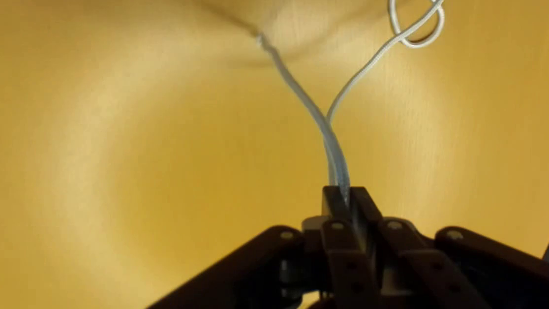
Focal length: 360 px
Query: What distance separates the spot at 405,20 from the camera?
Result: Approx. 0.408 m
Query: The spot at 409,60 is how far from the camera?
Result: Approx. 0.432 m
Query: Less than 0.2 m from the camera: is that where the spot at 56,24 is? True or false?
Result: False
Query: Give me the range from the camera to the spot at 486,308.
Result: Approx. 0.078 m
